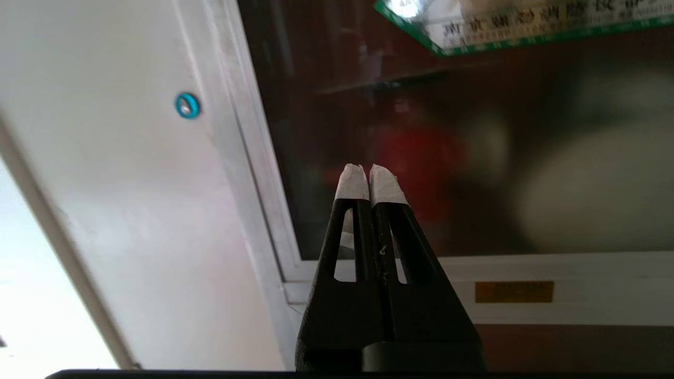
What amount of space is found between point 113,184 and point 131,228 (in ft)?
0.37

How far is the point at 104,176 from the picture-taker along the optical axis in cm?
76.4

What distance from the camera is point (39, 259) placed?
34.40 inches

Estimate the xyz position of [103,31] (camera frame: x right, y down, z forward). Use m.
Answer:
(-0.442, -0.300, 0.632)

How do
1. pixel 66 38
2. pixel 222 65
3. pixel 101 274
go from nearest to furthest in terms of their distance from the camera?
pixel 222 65 → pixel 66 38 → pixel 101 274

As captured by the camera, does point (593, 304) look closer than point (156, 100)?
Yes

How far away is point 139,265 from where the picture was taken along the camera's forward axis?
851 mm

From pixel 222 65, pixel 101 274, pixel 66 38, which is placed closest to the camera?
pixel 222 65

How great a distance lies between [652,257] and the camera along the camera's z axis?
38.1 cm

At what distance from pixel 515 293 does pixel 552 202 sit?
129 millimetres

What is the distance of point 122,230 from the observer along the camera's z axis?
81.7 centimetres

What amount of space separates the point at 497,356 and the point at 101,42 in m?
0.87

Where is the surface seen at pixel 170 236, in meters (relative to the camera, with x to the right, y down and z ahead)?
(-0.394, 0.105, 0.793)

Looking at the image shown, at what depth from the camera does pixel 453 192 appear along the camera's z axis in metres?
0.41

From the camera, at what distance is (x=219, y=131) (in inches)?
15.96

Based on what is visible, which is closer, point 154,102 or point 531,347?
point 531,347

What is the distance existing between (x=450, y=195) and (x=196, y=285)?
0.69m

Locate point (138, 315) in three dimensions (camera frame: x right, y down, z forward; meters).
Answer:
(-0.554, 0.343, 0.932)

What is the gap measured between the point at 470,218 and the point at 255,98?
292mm

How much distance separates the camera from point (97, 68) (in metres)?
0.67

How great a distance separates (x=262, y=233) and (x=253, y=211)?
3.5 cm

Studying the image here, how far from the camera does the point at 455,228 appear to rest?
424 mm

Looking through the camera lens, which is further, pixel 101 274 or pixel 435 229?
pixel 101 274
